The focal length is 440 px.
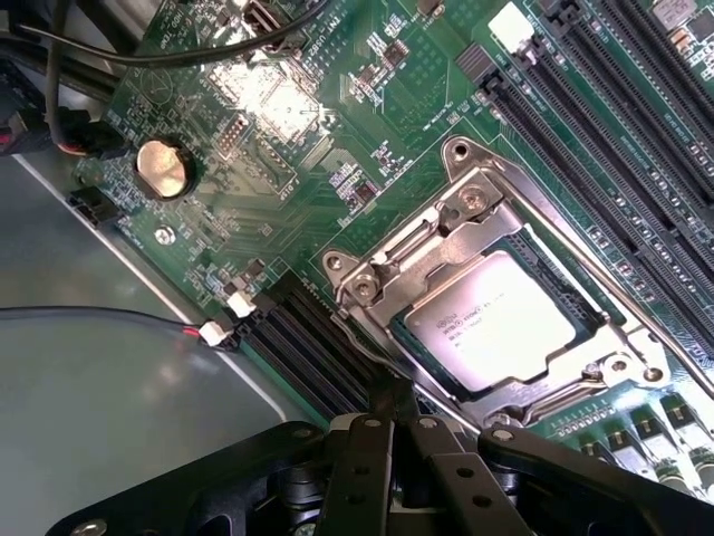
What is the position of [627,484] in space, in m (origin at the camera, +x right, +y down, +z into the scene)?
(0.051, 0.039, 0.081)

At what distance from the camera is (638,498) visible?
3.03 inches

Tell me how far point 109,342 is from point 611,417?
17.7 cm

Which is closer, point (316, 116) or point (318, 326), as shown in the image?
point (316, 116)

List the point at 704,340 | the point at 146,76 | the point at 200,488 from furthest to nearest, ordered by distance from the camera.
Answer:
the point at 146,76 > the point at 704,340 > the point at 200,488

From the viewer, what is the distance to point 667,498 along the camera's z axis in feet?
0.253

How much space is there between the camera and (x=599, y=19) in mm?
105

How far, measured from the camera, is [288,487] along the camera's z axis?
97mm

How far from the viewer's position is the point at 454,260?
136 mm

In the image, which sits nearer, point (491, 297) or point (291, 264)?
point (491, 297)

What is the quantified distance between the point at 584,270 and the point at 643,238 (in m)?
0.018

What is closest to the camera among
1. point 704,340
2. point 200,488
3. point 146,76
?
point 200,488

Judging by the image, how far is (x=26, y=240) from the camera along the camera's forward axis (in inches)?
6.00

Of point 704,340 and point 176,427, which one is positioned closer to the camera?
point 704,340

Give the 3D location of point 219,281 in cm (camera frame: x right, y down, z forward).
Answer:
(-5.5, 0.4, 17.6)

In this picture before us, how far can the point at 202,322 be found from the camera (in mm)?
183

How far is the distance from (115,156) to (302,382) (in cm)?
11.2

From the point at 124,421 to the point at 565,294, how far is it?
145mm

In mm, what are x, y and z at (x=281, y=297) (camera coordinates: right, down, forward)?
(-26, 8, 152)

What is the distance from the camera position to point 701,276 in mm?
120

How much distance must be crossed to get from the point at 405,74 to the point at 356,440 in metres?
0.099

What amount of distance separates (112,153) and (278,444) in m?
0.122

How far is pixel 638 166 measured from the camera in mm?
118
